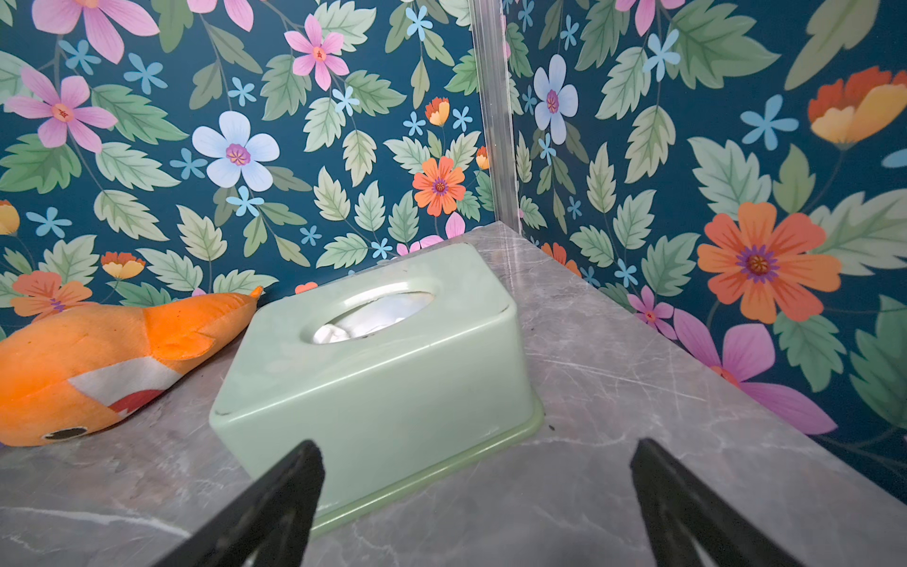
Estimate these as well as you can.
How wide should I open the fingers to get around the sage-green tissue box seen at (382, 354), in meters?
about 0.166 m
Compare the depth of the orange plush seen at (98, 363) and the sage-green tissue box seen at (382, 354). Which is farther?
the orange plush
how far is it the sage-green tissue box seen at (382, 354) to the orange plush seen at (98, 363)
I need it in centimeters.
about 27.4 cm
